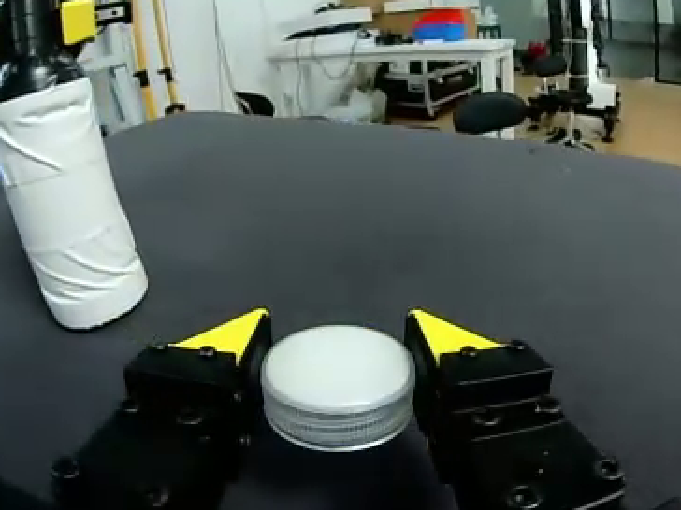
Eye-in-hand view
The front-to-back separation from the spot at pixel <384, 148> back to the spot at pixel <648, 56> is 3.15 m.
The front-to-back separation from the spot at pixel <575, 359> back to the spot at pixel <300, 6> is 2.46 m.
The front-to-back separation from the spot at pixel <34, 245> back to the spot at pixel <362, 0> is 2.53 m.
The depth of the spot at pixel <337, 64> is 2.04 m.
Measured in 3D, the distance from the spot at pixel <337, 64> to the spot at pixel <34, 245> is 2.18 m.
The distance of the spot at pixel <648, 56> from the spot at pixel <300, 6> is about 4.54 m.
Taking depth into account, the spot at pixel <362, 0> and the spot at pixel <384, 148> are 3.02 m apart.
